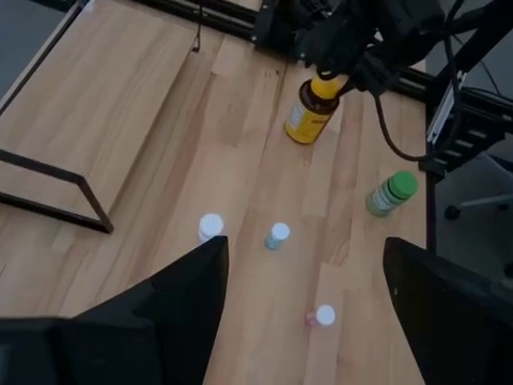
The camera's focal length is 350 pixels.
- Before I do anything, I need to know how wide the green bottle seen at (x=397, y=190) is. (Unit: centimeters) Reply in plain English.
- The green bottle seen at (x=397, y=190) is roughly 4.4 centimeters across.
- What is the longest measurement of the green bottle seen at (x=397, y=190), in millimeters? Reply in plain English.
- The actual length of the green bottle seen at (x=397, y=190) is close to 100 millimeters.
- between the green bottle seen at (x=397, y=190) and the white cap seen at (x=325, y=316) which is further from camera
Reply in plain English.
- Of the green bottle seen at (x=397, y=190) and the white cap seen at (x=325, y=316), the more remote from the camera is the green bottle.
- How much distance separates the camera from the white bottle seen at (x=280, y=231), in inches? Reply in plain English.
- The white bottle seen at (x=280, y=231) sits 20.0 inches from the camera.
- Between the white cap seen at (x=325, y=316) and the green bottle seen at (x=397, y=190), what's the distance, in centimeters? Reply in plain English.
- From the white cap seen at (x=325, y=316) to the green bottle seen at (x=397, y=190) it is 23.1 centimeters.
